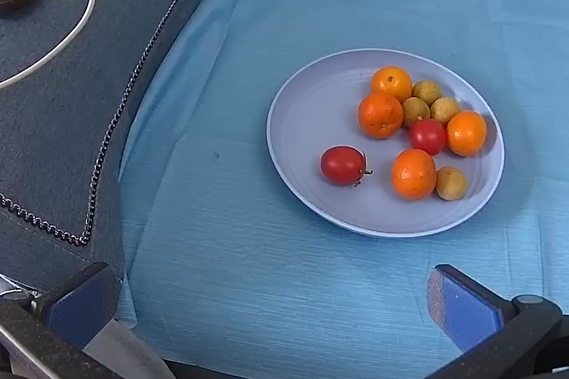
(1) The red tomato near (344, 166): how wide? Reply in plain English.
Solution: The red tomato near (344, 166): about 34mm.
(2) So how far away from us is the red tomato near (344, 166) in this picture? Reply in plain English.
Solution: That's 356mm.
